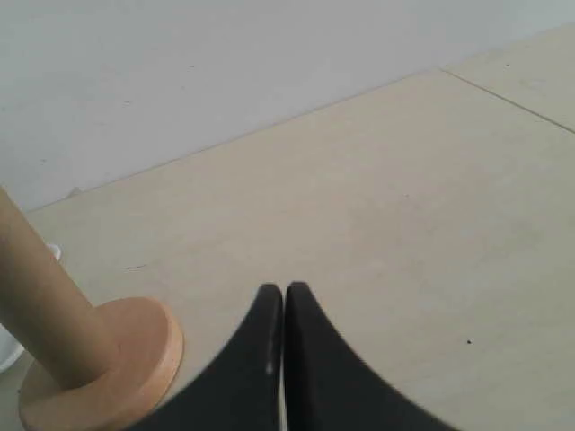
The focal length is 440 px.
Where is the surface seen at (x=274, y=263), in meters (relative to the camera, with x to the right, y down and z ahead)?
(-0.011, 0.062, 0.419)

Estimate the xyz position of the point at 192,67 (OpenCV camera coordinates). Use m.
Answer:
(-0.129, -0.180, 0.614)

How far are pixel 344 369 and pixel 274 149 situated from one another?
55.2cm

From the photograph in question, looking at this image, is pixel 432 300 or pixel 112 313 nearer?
pixel 432 300

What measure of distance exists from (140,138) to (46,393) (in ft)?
1.298

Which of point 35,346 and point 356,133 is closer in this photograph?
point 35,346

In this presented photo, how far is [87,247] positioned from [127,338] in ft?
0.704

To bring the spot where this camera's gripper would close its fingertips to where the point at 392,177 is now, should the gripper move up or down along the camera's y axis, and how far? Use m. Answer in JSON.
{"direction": "up", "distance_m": 0.054}

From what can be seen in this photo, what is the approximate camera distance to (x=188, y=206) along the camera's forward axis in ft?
1.807

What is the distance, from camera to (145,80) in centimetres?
61.1

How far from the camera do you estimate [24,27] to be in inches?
21.63

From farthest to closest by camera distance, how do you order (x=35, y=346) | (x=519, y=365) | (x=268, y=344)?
(x=35, y=346)
(x=519, y=365)
(x=268, y=344)

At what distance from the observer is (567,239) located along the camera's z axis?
0.349 m

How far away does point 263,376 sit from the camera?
7.4 cm

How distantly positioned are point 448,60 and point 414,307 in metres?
0.485

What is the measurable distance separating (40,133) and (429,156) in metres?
0.518

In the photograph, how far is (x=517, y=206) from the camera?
1.294 feet

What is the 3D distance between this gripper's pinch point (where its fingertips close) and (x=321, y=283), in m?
0.265

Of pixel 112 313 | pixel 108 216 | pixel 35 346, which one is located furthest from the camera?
pixel 108 216

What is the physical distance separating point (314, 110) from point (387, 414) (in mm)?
646

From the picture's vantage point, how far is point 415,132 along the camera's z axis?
0.551 metres

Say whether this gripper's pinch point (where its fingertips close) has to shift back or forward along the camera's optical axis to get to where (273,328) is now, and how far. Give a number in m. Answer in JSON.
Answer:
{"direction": "back", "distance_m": 0.029}

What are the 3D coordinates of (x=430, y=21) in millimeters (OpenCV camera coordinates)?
(210, -255, 649)

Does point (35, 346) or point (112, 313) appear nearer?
point (35, 346)

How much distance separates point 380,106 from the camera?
64.1 cm

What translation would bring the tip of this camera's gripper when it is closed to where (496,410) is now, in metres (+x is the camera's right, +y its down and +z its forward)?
(0.122, 0.091, 0.138)

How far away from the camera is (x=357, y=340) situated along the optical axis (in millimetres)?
323
